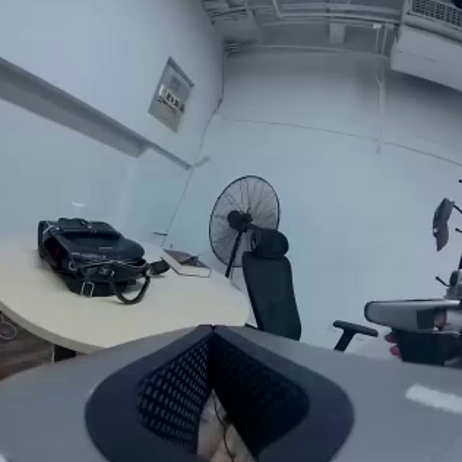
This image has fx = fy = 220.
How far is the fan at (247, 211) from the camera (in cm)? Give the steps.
Actual span ≈ 72.8 cm
Edges: (212, 248), (271, 187)
Apparent span = sqrt((271 - 212)^2 + (248 - 187)^2) = 85 px
Distance from the camera = focal length * actual span / apparent span = 220 * 72.8 / 85 = 188.4 cm
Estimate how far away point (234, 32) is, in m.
2.045
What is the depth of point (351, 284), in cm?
162.8
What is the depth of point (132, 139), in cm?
170.6
